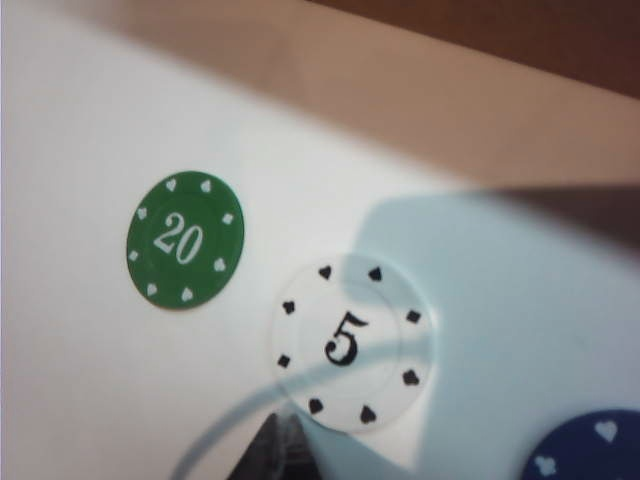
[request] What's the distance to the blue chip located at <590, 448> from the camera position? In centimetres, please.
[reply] That's 8.1 cm.
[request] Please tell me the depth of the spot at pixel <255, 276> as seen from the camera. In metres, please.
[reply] Depth: 0.116 m.
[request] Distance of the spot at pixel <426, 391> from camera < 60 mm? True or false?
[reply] false
